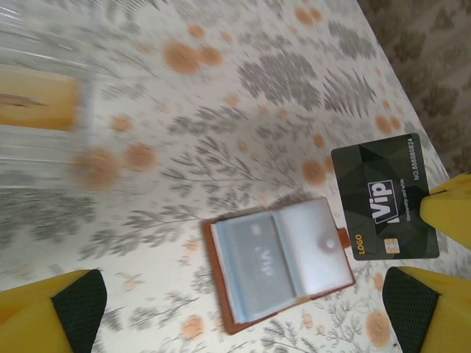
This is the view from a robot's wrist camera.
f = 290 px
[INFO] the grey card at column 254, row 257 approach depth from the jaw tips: 14.8 centimeters
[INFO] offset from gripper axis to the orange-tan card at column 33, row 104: 14.6 centimeters left; 3.1 centimeters up
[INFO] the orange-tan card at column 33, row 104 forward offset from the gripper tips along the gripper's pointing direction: 13.2 centimeters
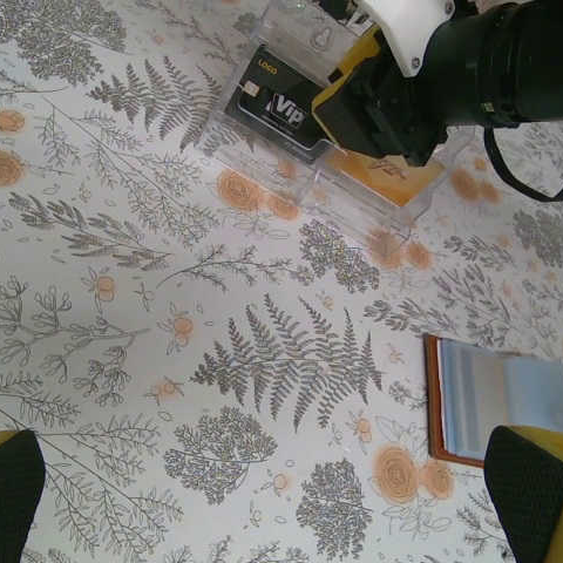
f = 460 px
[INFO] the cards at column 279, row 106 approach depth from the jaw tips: 31.6 centimeters
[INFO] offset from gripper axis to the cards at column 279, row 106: 1.8 centimeters right; 4.0 centimeters up
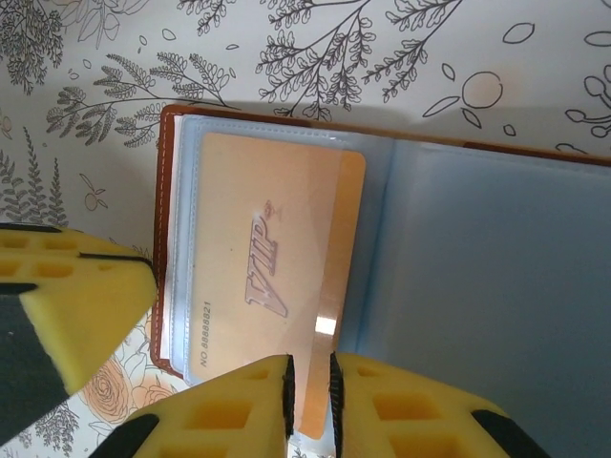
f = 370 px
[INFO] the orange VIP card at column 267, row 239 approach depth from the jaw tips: 2.9 centimeters
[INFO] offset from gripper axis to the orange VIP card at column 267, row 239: 1.3 centimeters left; 2.3 centimeters up
